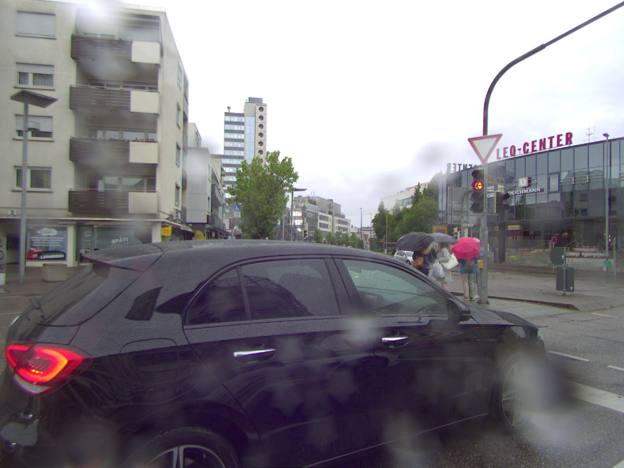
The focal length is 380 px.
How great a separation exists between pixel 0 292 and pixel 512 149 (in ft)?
46.8

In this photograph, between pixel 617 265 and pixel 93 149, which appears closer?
pixel 93 149

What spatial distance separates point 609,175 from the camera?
37518mm

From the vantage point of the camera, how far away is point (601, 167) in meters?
37.4

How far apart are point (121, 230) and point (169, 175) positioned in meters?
4.96

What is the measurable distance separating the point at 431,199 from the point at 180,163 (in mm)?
49408

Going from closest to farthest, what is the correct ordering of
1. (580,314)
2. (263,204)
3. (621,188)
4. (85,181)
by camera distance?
1. (580,314)
2. (85,181)
3. (263,204)
4. (621,188)

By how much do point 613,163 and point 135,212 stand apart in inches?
1644

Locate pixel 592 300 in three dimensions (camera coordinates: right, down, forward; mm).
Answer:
(7524, 1710, 10664)

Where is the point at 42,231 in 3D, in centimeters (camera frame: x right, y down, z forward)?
(-1494, -16, 2066)

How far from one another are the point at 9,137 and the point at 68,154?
332cm

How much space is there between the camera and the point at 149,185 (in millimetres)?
23636

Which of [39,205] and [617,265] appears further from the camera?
[617,265]

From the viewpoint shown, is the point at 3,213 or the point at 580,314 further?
the point at 3,213

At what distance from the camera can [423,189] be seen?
76.0 meters

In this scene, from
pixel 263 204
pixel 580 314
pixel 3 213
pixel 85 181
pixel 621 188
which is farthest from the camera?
pixel 621 188

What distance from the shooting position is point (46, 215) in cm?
2041

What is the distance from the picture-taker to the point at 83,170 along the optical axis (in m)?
22.5

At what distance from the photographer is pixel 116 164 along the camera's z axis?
22.7m

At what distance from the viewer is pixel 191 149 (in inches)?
1250

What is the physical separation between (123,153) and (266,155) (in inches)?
513

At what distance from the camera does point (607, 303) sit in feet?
35.5

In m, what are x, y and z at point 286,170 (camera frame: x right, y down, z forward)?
(-2.12, -4.89, 30.57)
